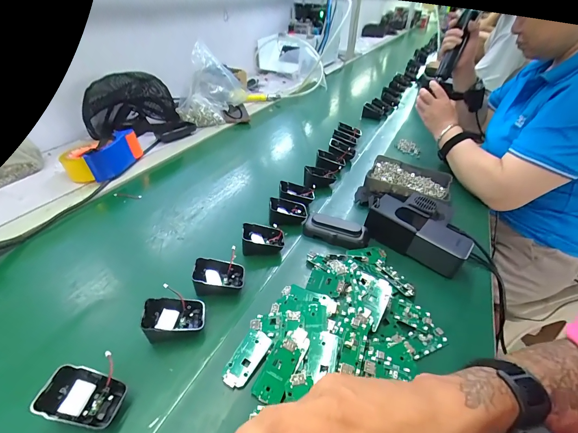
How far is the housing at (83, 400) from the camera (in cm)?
29.0
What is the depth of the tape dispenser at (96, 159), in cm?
65.5
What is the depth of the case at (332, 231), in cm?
50.6
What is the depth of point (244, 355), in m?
0.333
